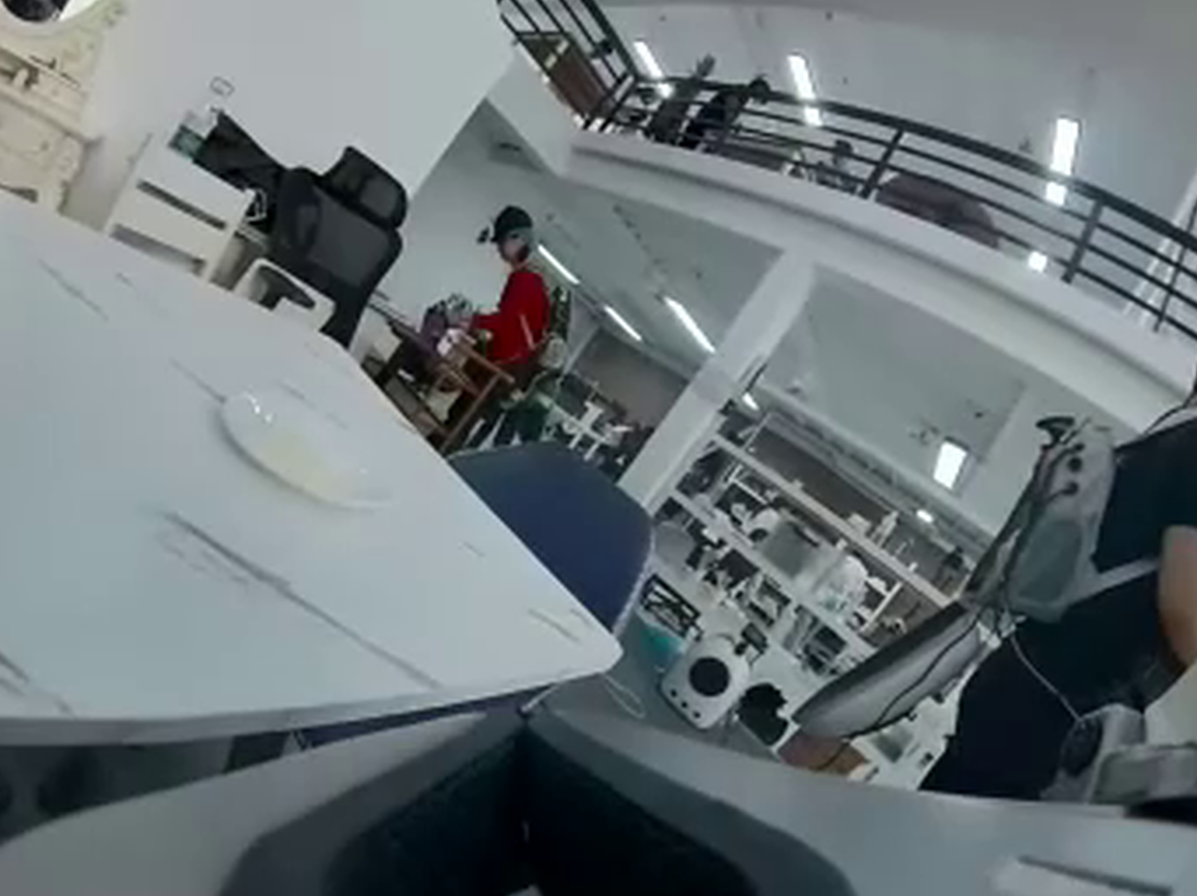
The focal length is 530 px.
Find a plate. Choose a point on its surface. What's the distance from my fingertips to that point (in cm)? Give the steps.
Where the fingertips would meet: at (564, 703), depth ~ 11.0 cm
Plate: at (285, 435), depth ~ 40.1 cm
Forward = object depth - fingertip depth = 40.1 - 11.0 = 29.1 cm
Right of the fingertips ~ -20.2 cm
Down from the fingertips ~ -7.3 cm
Distance = sqrt(forward**2 + right**2 + down**2) = sqrt(29.1**2 + (-20.2)**2 + (-7.3)**2) = 36.2 cm
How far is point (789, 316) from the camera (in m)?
2.906
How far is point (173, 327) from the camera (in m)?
0.442
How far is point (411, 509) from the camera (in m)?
0.438
